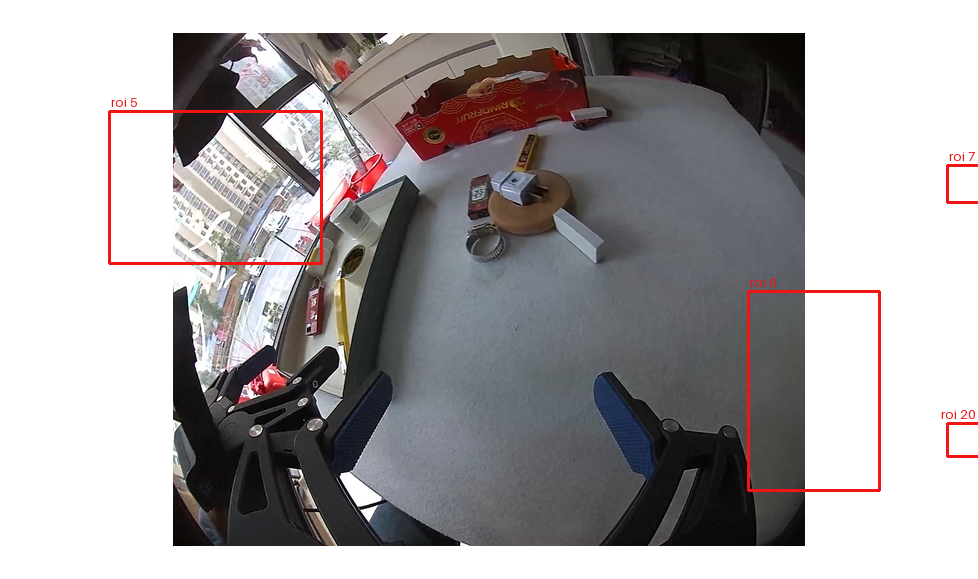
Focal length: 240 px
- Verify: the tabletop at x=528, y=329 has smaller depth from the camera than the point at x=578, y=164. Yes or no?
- Yes
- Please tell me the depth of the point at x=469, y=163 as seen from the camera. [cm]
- 30.3 cm
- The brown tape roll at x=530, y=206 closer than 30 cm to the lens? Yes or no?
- Yes
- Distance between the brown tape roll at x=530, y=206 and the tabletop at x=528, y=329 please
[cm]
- 11.0 cm
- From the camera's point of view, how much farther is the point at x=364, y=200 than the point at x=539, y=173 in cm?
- 10.3 cm
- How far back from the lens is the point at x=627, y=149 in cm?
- 21.6 cm
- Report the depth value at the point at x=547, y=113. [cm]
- 26.7 cm
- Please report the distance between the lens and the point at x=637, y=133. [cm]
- 22.0 cm
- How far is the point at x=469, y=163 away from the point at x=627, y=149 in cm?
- 21.3 cm
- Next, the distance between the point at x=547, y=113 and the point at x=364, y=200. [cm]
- 30.9 cm
